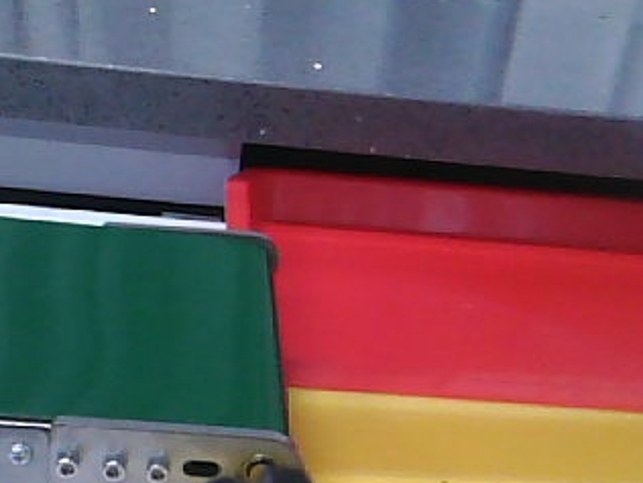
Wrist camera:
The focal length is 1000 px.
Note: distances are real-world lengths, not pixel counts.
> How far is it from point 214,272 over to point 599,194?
Straight line: 33.2 cm.
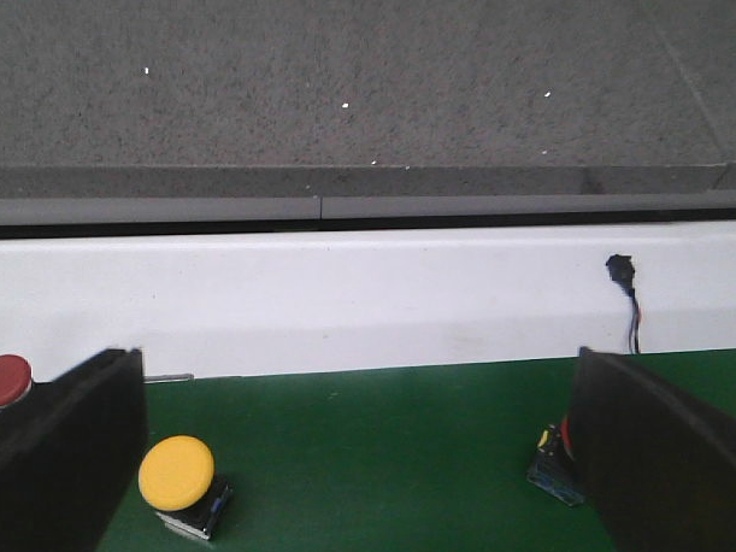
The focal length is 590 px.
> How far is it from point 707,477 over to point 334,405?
Straight line: 35.4 cm.
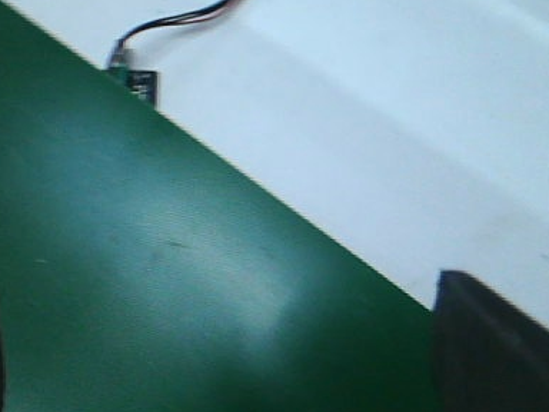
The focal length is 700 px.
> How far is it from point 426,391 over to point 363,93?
Straight line: 15.3 cm.
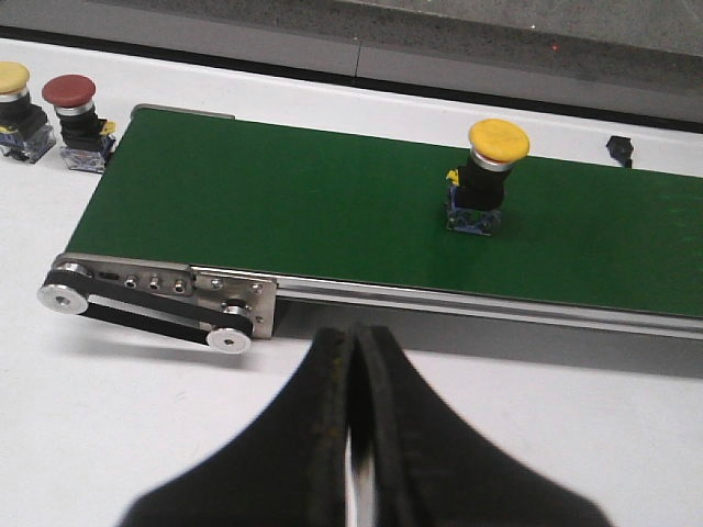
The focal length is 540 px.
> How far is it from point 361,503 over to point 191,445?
Straight line: 26.9 cm.
